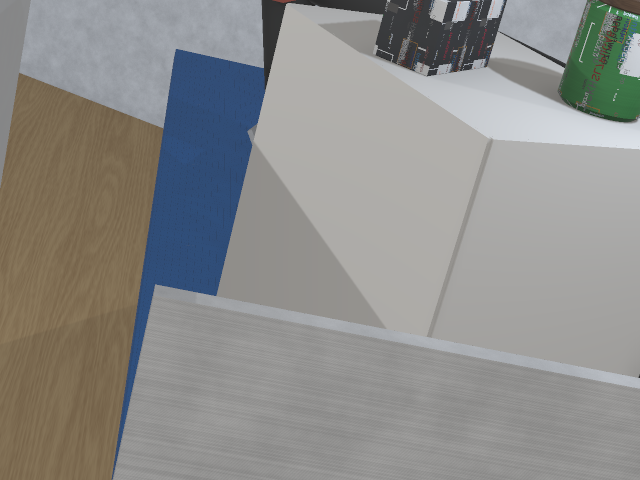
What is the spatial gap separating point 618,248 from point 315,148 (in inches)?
13.13

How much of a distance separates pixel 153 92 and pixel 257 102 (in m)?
2.59

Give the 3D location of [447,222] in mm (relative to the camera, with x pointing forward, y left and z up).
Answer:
(1170, -116, 16)

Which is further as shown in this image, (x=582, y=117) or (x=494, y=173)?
(x=582, y=117)

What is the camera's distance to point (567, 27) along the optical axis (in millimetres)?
4555

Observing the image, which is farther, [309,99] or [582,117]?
[309,99]

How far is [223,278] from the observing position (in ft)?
5.06

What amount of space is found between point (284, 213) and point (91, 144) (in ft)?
11.87

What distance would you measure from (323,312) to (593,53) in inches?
15.04

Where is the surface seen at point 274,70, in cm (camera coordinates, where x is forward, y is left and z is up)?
(144.3, 5.1, 19.1)

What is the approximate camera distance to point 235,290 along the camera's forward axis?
1516 millimetres

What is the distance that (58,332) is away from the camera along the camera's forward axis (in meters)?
3.52

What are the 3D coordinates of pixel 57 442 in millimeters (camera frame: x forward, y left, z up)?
(3033, 621, -479)

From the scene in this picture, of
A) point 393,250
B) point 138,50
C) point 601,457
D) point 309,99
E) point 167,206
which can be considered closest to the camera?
point 601,457

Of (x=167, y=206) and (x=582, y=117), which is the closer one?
(x=582, y=117)

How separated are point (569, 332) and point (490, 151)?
25.4 cm

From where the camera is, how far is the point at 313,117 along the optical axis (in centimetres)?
137.0

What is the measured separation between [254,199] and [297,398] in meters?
0.48

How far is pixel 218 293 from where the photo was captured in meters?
1.55

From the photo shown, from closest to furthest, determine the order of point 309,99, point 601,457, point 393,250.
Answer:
1. point 601,457
2. point 393,250
3. point 309,99

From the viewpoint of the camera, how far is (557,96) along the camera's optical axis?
4.373 feet

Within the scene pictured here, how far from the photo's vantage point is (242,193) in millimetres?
1504

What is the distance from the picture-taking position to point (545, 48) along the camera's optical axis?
15.109ft
